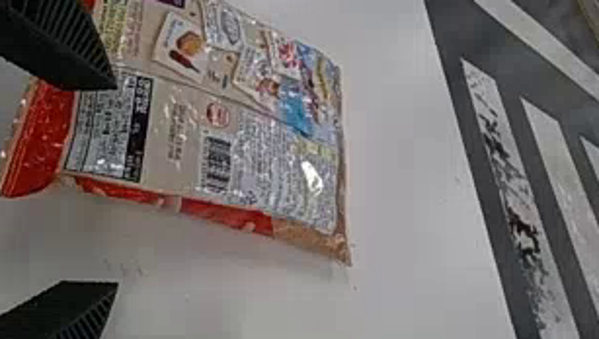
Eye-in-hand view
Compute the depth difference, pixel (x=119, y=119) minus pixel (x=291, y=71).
-9.3 cm.
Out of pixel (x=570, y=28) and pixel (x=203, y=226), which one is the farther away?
Pixel (x=570, y=28).
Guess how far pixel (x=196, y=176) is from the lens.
22.1 cm.
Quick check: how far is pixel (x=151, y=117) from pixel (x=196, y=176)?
3.8 cm.
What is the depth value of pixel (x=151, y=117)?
21.4 cm.
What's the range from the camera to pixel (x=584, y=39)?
559.5 cm.
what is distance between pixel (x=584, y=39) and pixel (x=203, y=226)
662.3 cm.
